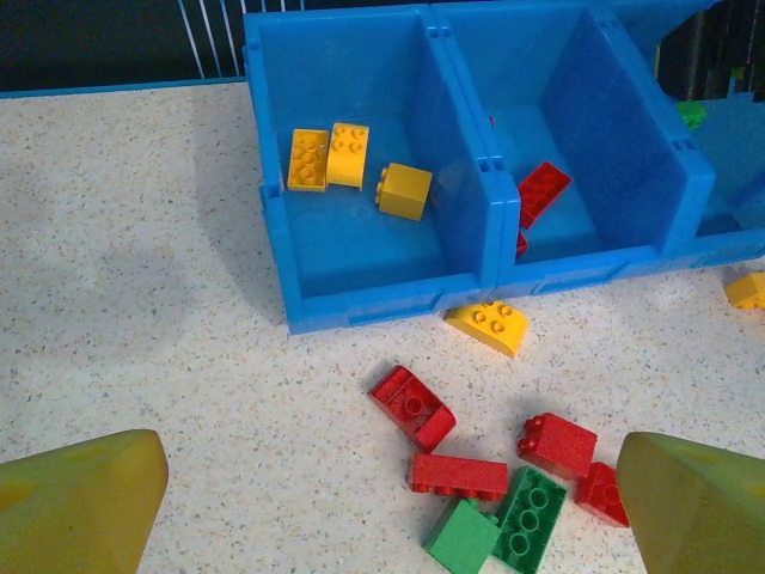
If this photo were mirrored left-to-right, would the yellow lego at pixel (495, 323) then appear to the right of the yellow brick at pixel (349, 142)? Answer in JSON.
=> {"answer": "no"}
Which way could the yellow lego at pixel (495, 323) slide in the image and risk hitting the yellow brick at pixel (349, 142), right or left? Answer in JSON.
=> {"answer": "left"}
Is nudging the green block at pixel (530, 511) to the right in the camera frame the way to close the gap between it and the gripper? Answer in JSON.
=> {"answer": "no"}
